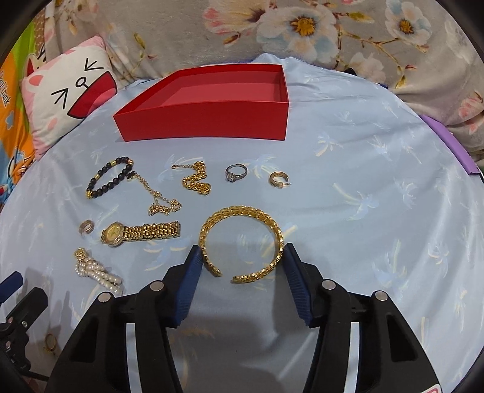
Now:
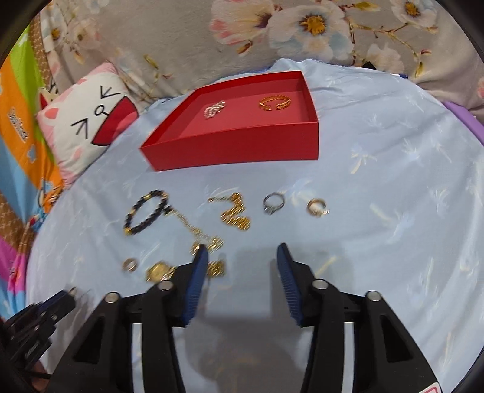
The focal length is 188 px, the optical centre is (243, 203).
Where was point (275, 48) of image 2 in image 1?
[260, 43]
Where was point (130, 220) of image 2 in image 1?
[93, 184]
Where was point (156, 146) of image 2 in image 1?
[129, 114]
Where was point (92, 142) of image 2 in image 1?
[68, 113]
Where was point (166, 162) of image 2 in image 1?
[136, 131]
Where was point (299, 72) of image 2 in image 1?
[280, 66]
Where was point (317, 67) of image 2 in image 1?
[298, 65]
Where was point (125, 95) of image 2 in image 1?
[107, 70]
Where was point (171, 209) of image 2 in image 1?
[134, 174]
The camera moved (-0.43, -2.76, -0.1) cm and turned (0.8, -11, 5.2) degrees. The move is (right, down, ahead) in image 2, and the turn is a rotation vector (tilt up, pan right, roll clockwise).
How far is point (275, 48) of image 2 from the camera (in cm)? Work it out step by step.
Same point in image 1: (260, 43)
Lens distortion: too large to triangulate
Depth by eye ≈ 36.8 cm
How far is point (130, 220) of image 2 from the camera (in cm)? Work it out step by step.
Same point in image 1: (93, 184)
Lens distortion: too large to triangulate
Depth by eye ≈ 21.2 cm
